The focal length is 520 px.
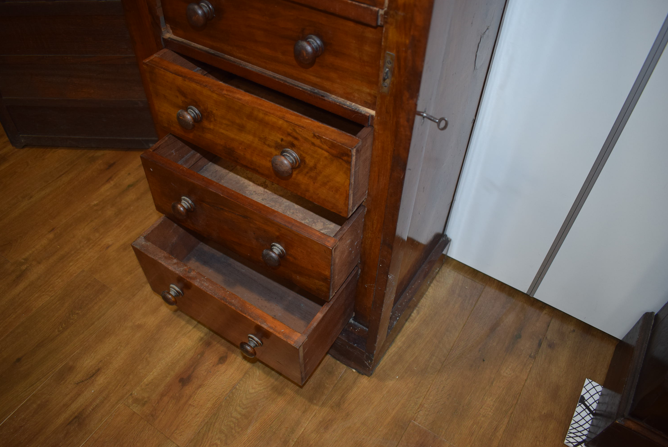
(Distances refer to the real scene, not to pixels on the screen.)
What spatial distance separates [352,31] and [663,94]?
1.79ft

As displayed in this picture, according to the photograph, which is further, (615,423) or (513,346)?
(513,346)

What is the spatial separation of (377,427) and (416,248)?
40cm

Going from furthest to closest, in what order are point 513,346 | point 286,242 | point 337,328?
point 513,346 > point 337,328 > point 286,242

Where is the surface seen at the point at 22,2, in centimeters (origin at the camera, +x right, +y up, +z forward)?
(-81, 58, 135)

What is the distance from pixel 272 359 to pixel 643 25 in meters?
0.87

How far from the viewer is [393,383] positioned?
3.97ft

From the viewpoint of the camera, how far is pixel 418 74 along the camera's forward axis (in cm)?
67

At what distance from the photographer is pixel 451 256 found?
4.65 feet

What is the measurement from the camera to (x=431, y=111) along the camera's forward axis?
2.52 ft

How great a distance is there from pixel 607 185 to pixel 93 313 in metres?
1.21

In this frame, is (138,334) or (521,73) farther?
(138,334)

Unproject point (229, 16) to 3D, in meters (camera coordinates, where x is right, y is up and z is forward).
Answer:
(-0.16, 0.32, 0.80)

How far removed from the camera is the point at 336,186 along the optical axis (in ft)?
2.57

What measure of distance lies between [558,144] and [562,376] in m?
0.57

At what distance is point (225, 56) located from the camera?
866mm

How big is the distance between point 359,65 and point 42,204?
1.21 metres

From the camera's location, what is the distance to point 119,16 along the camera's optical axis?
1.35 meters

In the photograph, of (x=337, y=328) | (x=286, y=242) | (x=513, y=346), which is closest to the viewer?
(x=286, y=242)

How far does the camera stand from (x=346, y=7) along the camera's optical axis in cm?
66

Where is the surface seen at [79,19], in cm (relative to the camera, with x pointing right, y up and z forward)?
(-67, 54, 136)

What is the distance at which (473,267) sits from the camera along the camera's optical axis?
140cm
